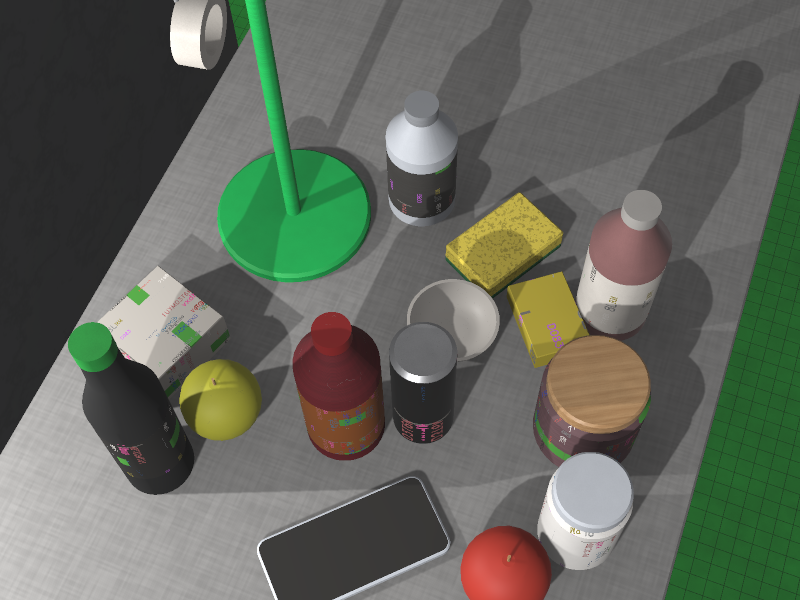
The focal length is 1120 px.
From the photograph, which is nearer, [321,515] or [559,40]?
[321,515]

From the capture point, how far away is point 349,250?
1053 mm

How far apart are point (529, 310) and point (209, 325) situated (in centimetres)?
28.4

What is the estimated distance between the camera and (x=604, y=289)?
94.6 centimetres

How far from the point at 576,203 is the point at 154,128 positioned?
707 mm

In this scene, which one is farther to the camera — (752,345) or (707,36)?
(752,345)

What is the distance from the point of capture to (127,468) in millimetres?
904

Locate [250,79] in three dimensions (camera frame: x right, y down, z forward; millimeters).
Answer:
(-156, -230, 1171)

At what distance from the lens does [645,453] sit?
0.96 meters

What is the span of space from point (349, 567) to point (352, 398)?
0.502ft

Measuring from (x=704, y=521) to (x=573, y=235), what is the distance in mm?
726

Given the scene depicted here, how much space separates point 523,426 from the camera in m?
0.98

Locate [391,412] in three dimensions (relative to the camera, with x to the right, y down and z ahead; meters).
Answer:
(-0.007, 0.099, 0.987)

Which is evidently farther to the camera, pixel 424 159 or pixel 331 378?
pixel 424 159

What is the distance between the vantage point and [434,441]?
38.10 inches

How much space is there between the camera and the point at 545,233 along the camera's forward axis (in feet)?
3.42

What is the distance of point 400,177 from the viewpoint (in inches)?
40.13
